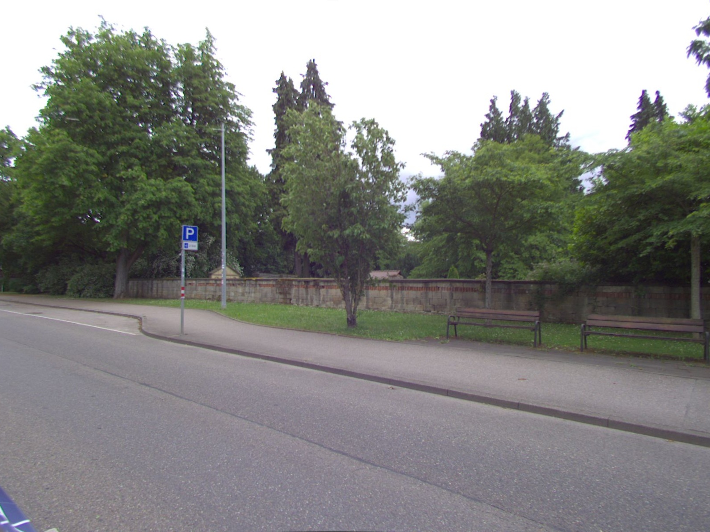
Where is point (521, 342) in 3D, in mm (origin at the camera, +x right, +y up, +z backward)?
(4015, -1787, -10913)

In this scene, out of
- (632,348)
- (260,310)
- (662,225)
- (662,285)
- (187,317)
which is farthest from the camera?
(260,310)

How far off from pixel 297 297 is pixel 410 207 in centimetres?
952

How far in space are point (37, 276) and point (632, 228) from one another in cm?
4474

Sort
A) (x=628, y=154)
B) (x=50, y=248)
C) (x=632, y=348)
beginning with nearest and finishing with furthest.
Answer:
(x=632, y=348), (x=628, y=154), (x=50, y=248)

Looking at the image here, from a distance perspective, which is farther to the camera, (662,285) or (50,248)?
(50,248)

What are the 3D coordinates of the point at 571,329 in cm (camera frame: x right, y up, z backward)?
(604, -172, -1267)

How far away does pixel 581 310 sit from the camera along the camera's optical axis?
14326 millimetres

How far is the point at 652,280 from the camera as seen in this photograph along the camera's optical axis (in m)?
14.0

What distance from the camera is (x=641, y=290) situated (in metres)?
13.4

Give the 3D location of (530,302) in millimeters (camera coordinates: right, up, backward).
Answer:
(5840, -1186, -15075)

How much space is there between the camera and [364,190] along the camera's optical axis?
11667 mm

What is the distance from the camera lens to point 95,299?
99.0 ft

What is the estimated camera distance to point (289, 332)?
12.5 metres

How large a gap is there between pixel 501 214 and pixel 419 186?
3532 mm

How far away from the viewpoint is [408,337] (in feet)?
37.2

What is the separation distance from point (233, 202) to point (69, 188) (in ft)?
32.4

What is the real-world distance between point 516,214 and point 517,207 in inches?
19.5

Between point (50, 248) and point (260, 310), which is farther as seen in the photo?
point (50, 248)

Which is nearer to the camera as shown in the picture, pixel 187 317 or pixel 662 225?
pixel 662 225

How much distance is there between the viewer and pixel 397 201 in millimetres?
13734

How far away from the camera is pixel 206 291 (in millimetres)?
25326

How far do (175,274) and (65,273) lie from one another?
1224cm
